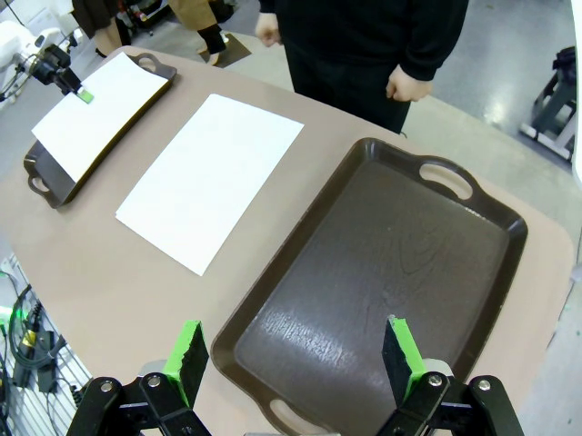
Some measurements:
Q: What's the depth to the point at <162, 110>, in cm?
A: 60.7
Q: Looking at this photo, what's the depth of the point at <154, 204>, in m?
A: 0.514
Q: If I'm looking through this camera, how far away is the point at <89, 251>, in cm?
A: 50.0
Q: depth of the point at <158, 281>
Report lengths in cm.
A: 45.9
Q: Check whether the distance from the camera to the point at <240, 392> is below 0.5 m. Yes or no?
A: yes
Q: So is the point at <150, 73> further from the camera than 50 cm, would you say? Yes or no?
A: yes
